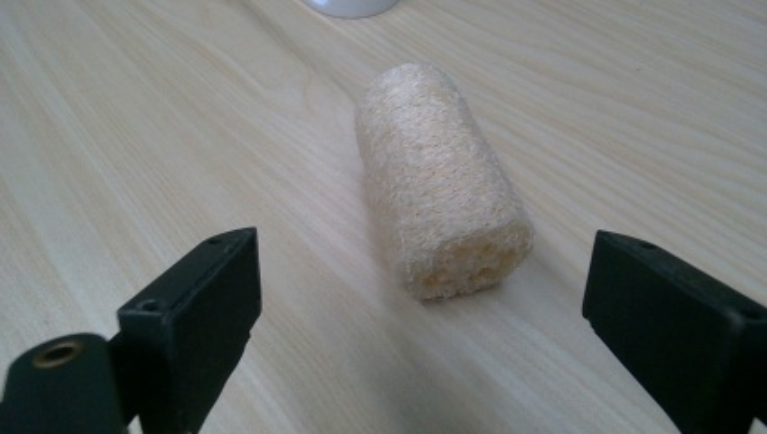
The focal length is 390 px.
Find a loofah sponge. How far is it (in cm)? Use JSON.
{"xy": [449, 212], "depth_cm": 11.7}
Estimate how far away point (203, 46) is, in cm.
23.0
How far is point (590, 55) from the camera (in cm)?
22.9
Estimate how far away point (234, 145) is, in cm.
19.2
